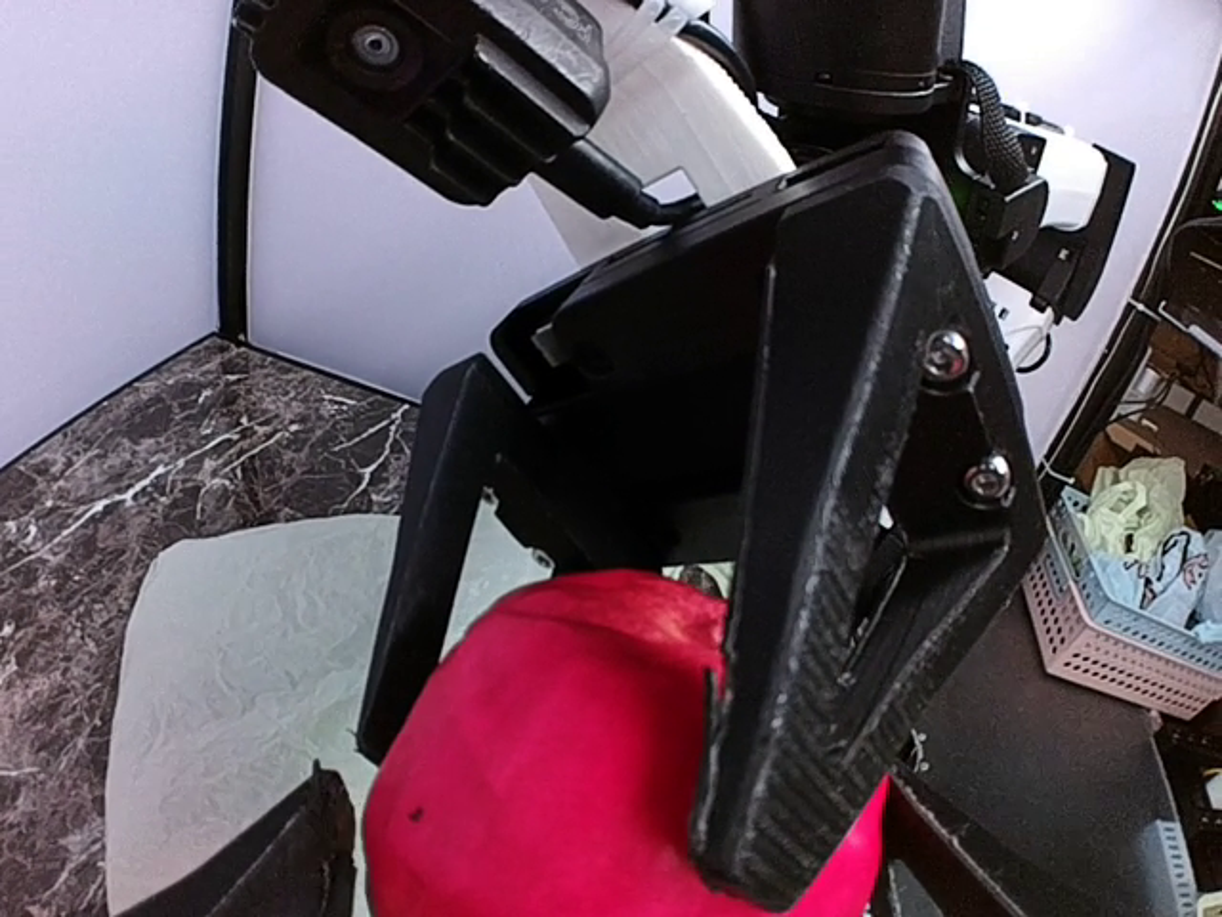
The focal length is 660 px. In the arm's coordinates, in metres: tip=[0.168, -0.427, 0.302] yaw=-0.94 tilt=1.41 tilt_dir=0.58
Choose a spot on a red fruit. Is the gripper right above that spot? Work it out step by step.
Red fruit: at (531, 793)
Where the gripper would land: (610, 808)
Gap right in the image ~ -0.016 m
Gap up in the image ~ -0.015 m, ignoring height (the point only appears above the landing spot because of the viewpoint)
Image right, in the arm's axes = (cos(yaw), sin(yaw)) = (cos(-0.94), sin(-0.94)) = (0.590, -0.808)
Image up, in the arm's axes = (-sin(yaw), cos(yaw)) = (0.808, 0.590)
Move = gap right * image right + gap up * image up = -0.016 * (0.590, -0.808) + (-0.015) * (0.808, 0.590) = (-0.022, 0.004) m
Goal = tip + move = (0.168, -0.427) + (-0.022, 0.004) = (0.146, -0.423) m
Length of the move = sqrt((-0.022)**2 + 0.004**2) = 0.022 m
Lined up (within 0.02 m)? 0.022 >= 0.02, so no
